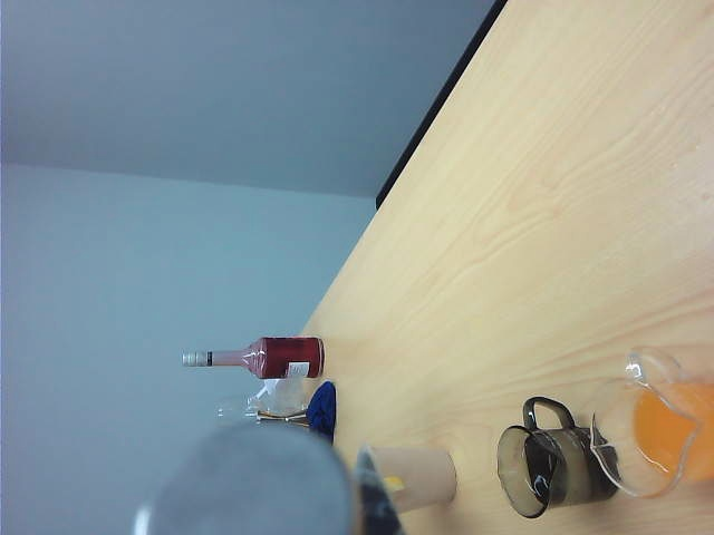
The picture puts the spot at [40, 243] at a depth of two hundred five centimetres.
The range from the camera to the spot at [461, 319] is fifty-five centimetres.
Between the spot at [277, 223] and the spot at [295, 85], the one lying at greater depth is the spot at [277, 223].
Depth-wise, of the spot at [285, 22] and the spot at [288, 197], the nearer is the spot at [285, 22].
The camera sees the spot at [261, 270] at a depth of two hundred twenty-nine centimetres.
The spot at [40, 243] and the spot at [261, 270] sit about eighty-eight centimetres from each other.
